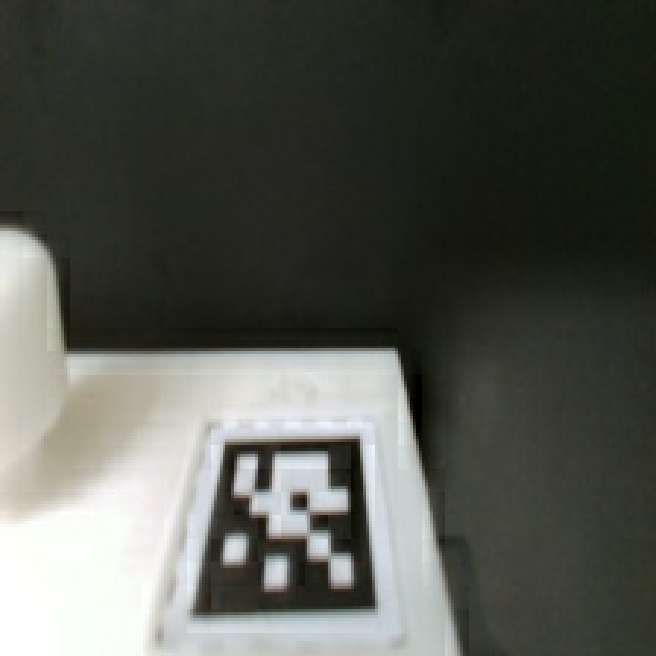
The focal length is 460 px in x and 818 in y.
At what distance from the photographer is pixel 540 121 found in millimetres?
78

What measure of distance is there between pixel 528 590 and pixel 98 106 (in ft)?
0.33

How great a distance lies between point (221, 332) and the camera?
0.290 feet

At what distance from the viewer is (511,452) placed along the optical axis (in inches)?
3.60

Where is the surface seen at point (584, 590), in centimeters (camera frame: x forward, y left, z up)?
(9.8, -5.3, -3.2)

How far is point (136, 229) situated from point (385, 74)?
1.86 inches

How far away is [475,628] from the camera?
101 millimetres

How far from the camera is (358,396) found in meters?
0.07

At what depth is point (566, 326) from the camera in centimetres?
8.5

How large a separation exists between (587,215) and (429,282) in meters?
0.03

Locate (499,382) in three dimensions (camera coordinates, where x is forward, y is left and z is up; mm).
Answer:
(88, -32, -6)

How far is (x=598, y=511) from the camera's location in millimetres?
93

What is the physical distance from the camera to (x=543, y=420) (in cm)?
9.0

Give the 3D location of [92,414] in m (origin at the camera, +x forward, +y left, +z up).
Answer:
(0.075, 0.039, -0.008)

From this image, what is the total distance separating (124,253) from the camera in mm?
86

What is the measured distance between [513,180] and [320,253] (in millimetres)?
34

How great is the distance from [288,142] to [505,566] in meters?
0.07
